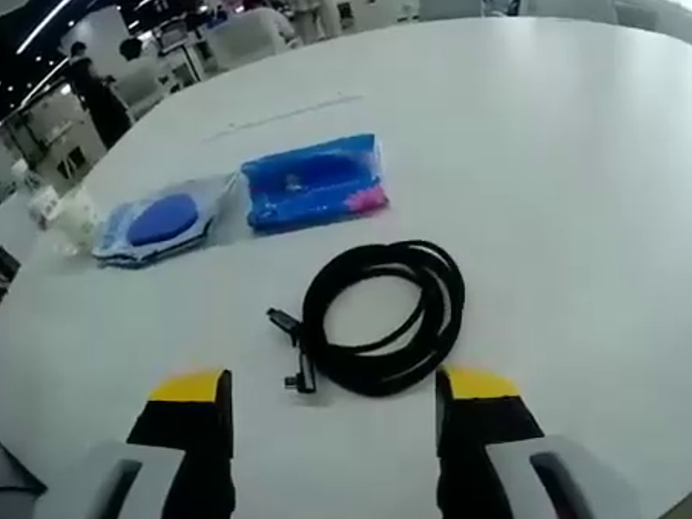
1. In an unmirrored copy of the camera image, which side of the blue tissue pack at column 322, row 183 would the blue lid appear on: right or left?
left
2. Which side edge of the image does the blue lid fail to be nearer to than the blue tissue pack, left or right?
right
